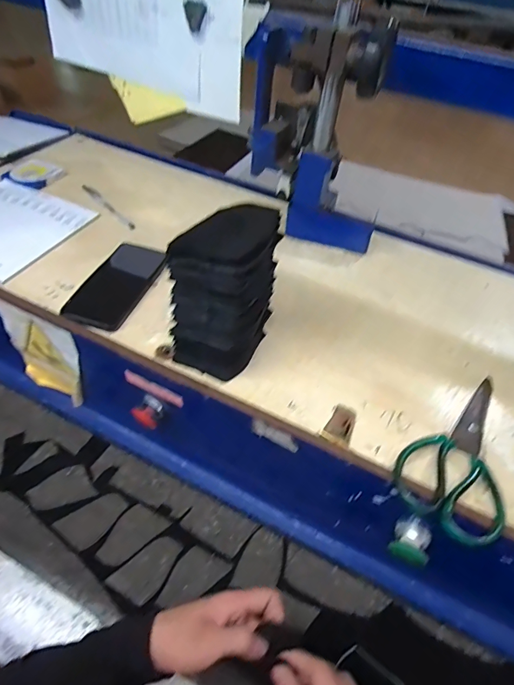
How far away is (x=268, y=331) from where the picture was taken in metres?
0.500

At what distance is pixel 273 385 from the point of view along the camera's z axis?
455mm

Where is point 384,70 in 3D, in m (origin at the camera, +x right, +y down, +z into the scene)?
(0.142, -0.303, 0.447)

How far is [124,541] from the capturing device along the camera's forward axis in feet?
2.024

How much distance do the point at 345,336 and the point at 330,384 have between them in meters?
0.081

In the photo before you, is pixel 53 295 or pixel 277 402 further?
pixel 53 295

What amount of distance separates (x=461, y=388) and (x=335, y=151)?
0.365 metres

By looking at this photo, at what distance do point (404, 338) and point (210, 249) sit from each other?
298mm

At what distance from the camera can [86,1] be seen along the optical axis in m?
0.628

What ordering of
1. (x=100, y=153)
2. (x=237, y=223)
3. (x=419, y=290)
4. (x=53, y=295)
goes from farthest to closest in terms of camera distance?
1. (x=100, y=153)
2. (x=419, y=290)
3. (x=53, y=295)
4. (x=237, y=223)

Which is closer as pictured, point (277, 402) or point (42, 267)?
point (277, 402)

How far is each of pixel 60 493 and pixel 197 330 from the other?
442mm

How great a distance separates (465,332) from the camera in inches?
20.87

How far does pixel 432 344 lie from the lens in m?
0.516

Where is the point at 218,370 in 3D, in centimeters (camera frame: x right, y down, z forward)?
(-4.2, 3.1, 43.8)

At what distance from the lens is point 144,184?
0.710m

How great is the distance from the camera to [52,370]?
587 millimetres

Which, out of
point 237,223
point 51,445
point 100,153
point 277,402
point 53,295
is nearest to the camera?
point 237,223

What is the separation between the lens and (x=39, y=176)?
2.201ft

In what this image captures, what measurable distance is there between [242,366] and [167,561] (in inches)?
14.01

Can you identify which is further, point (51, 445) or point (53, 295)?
point (51, 445)

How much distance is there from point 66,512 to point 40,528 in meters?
0.040

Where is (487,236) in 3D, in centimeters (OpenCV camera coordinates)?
(87.9, -40.4, 153.5)
